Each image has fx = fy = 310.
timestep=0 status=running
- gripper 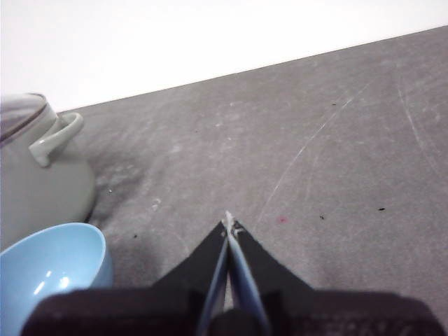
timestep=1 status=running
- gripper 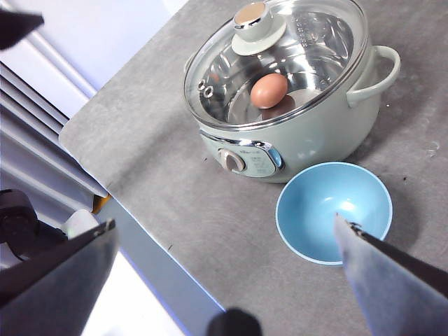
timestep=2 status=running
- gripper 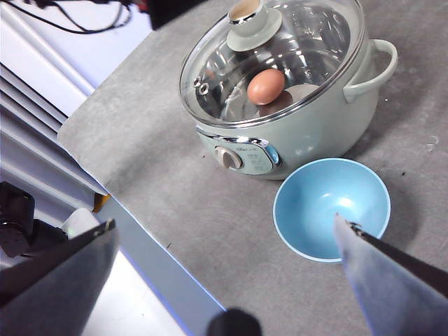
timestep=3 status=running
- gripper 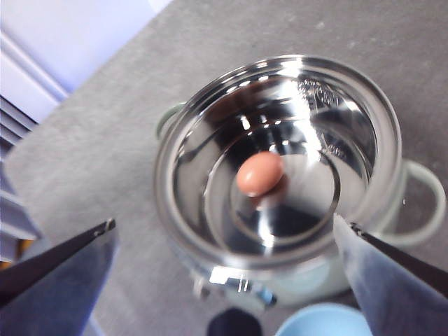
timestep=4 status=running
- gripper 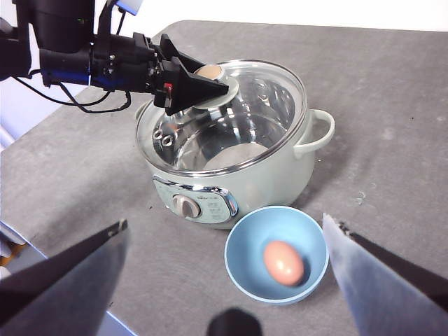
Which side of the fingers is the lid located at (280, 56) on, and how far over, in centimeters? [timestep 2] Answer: right: 7.8
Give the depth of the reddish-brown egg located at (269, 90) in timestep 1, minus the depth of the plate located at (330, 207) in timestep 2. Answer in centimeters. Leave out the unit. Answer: 6.1
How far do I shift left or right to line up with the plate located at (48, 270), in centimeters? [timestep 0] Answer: left: 16.5
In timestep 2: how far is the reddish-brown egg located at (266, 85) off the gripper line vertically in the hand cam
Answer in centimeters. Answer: up: 1.9
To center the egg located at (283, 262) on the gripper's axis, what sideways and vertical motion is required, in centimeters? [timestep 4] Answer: right: 6.3, down: 16.4
